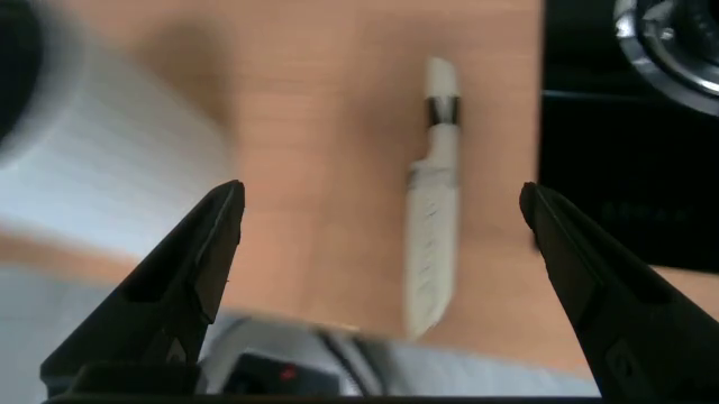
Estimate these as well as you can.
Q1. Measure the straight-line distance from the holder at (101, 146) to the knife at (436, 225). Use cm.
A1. 25.8 cm

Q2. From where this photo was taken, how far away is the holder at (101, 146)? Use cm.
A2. 23.2 cm

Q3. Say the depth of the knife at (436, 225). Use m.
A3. 0.326 m

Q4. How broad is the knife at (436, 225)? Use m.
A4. 0.044 m

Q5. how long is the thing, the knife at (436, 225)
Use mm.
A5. 262 mm

